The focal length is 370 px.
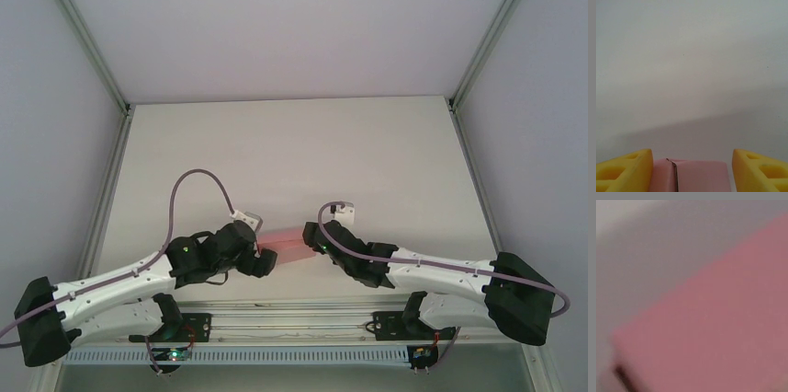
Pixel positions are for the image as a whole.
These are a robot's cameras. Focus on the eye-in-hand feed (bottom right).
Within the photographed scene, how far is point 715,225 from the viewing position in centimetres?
21.7

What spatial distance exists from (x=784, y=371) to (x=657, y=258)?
11.5 cm

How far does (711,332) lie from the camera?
106mm

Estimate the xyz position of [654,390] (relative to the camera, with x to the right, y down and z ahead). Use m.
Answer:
(-0.010, 0.025, 0.094)

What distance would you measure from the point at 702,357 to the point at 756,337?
0.057 ft

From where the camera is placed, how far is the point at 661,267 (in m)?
0.201

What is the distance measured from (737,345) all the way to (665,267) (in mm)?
105

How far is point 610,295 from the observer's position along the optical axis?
189 mm

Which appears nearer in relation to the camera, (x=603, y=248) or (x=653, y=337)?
(x=653, y=337)

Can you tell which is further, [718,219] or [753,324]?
[718,219]

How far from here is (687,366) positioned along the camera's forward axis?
0.326 feet

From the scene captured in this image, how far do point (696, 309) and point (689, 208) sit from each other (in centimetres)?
11.8

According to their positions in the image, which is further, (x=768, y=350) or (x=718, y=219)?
(x=718, y=219)

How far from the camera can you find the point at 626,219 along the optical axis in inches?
7.93

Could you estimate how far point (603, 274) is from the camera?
0.191 meters

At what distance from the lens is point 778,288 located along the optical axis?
116 mm

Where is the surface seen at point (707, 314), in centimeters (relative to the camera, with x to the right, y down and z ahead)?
(0.4, 0.6, 10.9)
